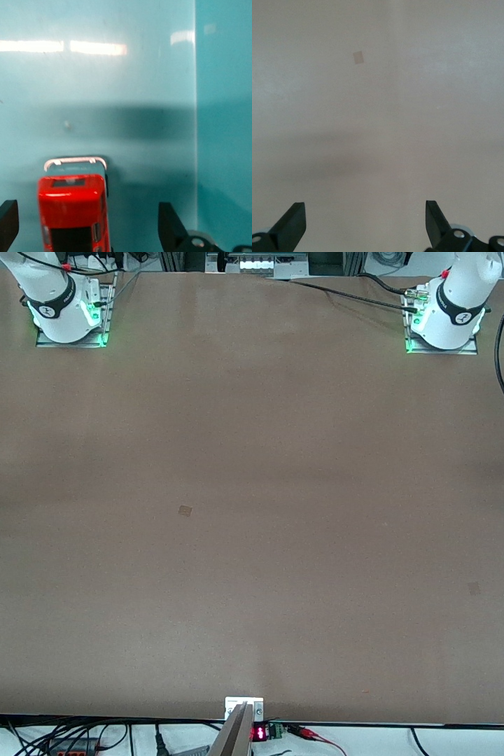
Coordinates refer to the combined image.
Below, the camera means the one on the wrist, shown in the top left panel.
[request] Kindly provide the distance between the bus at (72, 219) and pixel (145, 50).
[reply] 0.136 metres
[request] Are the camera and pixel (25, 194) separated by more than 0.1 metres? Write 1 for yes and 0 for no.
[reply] 1
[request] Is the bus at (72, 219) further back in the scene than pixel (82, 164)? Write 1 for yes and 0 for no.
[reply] 0
